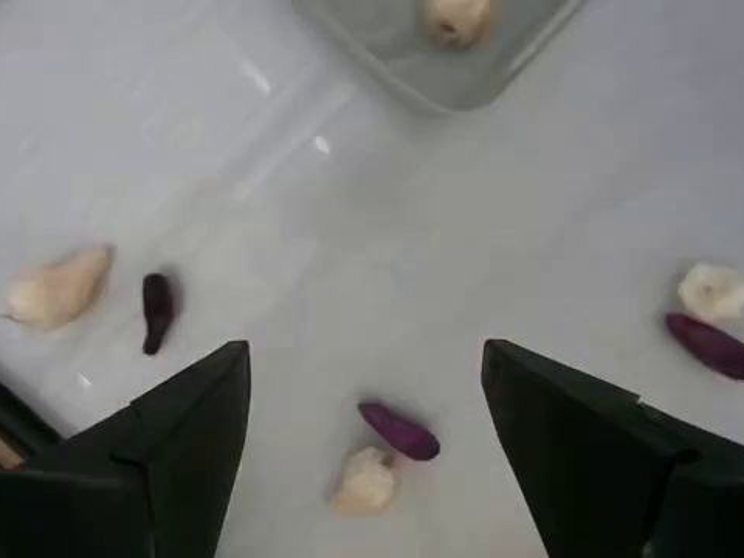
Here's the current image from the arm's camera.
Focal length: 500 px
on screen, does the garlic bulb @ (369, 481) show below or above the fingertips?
below
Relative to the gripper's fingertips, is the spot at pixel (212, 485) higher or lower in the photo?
lower
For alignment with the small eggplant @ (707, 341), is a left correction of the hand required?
no
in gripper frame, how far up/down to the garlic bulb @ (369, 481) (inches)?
6.8 in down
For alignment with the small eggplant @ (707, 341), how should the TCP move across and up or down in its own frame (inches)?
8.9 in to the right / 3.2 in down
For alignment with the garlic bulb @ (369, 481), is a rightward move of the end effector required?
yes
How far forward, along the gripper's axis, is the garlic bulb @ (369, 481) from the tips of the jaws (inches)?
around 6.5 in
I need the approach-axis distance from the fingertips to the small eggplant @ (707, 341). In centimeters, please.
around 17.7 cm
